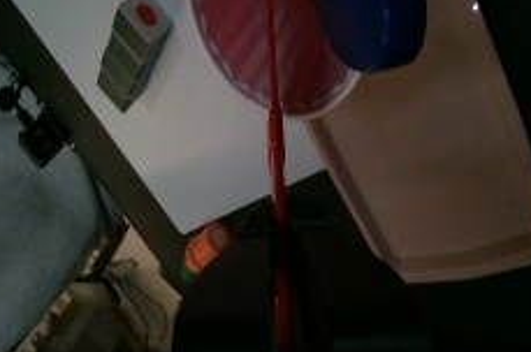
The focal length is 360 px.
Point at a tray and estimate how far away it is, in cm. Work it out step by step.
Position in the image: (432, 158)
Endpoints: (326, 161), (508, 93)
Apparent span = sqrt((508 - 326)^2 + (161 - 93)^2) = 194 px
Real span: about 14.9 cm
Depth = focal length * real span / apparent span = 360 * 14.9 / 194 = 27.6 cm
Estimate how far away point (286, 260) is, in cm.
11.9
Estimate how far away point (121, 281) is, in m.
2.465
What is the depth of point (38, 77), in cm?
49.9
